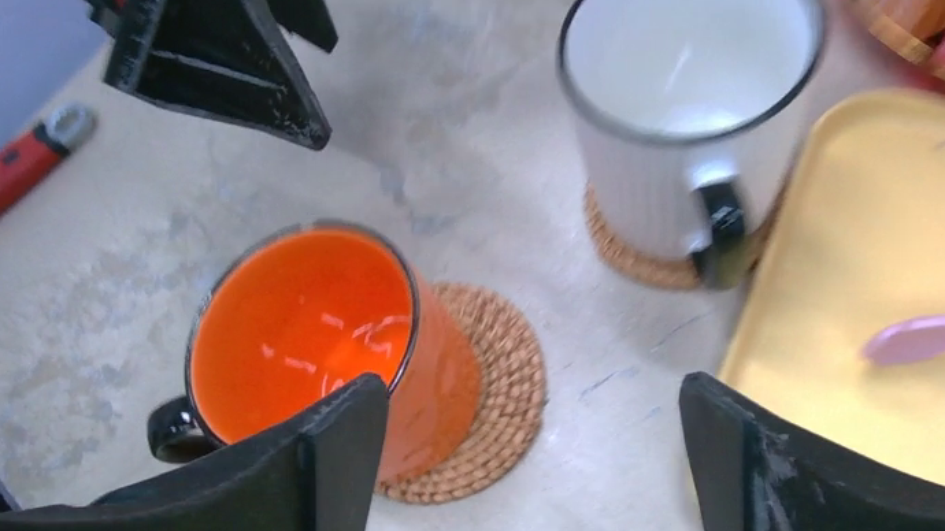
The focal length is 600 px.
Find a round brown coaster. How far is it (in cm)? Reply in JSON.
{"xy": [663, 273], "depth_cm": 27.7}
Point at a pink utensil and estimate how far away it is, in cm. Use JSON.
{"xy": [918, 340], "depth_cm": 21.9}
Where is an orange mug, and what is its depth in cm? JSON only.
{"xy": [280, 353], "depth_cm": 23.7}
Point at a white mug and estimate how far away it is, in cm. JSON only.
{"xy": [688, 59], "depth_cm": 21.1}
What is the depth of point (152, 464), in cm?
30.5
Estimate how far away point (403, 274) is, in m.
0.21
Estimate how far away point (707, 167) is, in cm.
19.4
